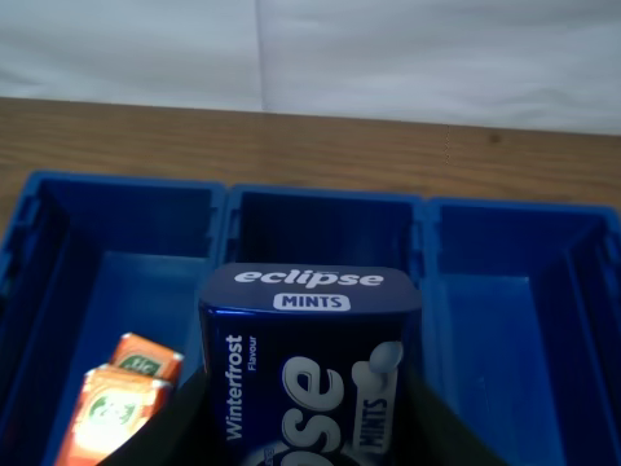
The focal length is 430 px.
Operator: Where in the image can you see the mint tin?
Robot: (308,322)
